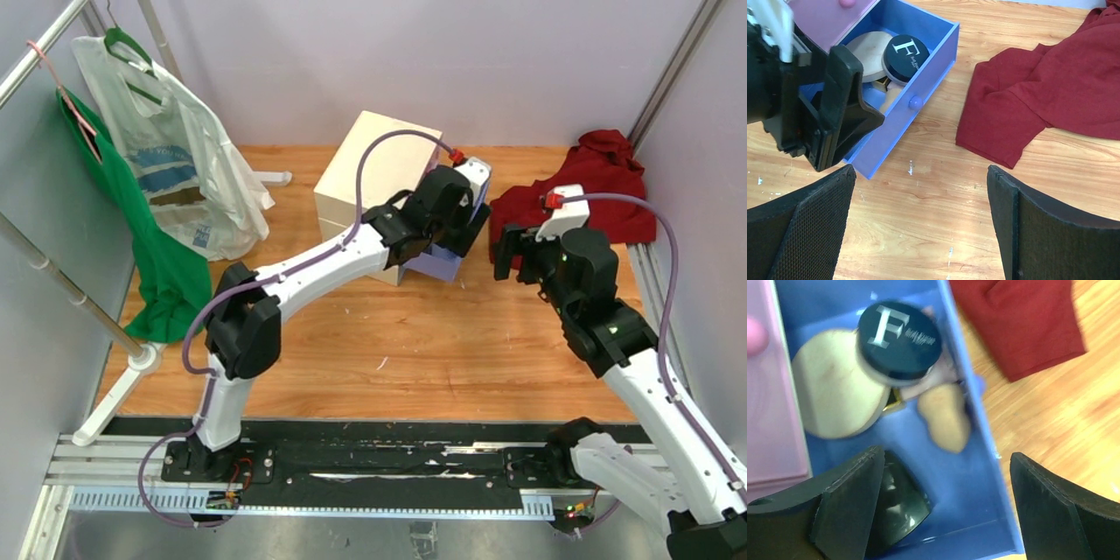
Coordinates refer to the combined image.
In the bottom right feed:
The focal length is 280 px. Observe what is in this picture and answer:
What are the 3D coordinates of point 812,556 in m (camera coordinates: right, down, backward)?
(-0.032, 0.036, -0.073)

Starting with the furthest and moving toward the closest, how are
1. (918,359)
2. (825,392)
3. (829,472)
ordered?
(825,392) > (918,359) > (829,472)

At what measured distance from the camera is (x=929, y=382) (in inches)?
8.80

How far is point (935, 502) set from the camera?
233 millimetres

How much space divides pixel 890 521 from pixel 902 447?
0.198ft

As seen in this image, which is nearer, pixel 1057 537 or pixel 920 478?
pixel 1057 537

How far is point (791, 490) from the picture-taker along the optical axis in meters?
0.088

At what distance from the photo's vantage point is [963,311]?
0.325m

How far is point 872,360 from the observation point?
0.635ft

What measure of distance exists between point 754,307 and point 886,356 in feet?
0.277

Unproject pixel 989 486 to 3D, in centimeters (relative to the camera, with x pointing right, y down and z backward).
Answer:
(4.7, 5.6, -22.8)

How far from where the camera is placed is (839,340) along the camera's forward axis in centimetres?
22.3

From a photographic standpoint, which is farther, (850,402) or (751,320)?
(850,402)

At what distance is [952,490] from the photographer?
9.13 inches

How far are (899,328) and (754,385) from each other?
0.100 m

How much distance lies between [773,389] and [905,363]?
8.5cm

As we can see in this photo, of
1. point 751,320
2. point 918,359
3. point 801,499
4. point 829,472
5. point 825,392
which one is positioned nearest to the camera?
point 801,499

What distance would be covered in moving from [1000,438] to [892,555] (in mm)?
170

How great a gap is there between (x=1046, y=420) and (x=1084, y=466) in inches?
2.60

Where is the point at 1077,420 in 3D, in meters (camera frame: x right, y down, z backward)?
(0.167, 0.000, -0.310)

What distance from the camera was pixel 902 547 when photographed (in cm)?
22.9

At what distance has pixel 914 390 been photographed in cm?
22.4
